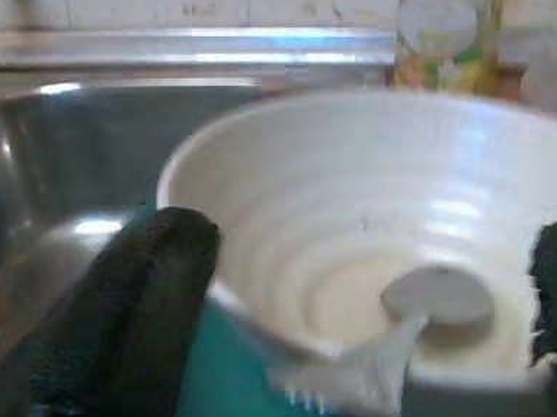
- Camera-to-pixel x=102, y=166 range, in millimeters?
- 560 mm
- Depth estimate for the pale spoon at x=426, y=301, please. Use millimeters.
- 209 mm
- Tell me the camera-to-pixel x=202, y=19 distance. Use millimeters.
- 581 mm
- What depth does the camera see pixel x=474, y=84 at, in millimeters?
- 428 mm
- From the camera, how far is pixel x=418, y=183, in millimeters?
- 241 mm
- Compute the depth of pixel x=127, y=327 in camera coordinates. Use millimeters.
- 69 mm
